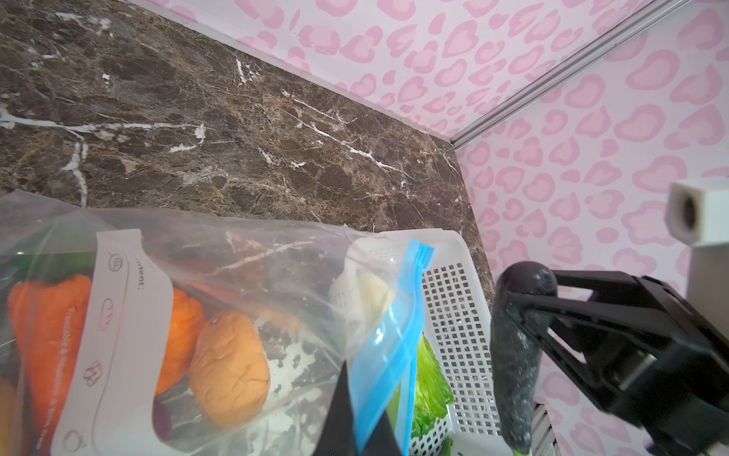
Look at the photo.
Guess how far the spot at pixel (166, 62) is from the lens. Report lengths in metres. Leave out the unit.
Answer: 0.324
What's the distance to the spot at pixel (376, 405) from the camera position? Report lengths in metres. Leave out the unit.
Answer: 0.071
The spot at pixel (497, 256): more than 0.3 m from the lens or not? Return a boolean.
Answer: True
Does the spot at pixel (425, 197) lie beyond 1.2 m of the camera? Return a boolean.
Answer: False
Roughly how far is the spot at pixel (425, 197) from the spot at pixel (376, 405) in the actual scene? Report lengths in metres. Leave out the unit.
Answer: 0.565
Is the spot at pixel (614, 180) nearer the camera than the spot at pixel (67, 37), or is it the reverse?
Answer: spot at pixel (67, 37)
